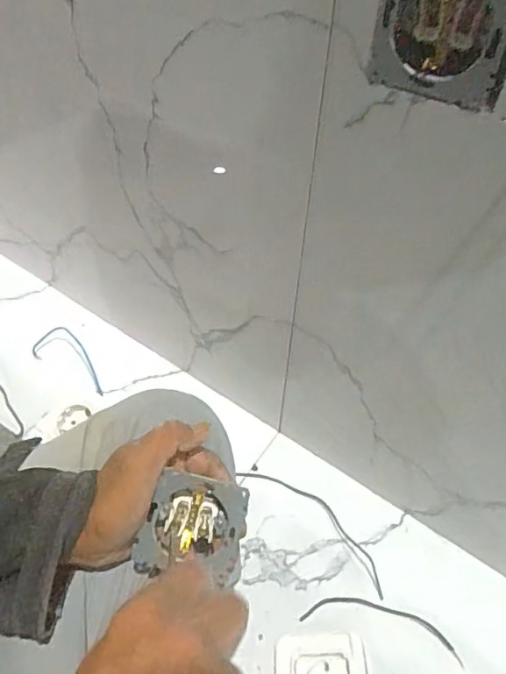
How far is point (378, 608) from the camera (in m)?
0.454
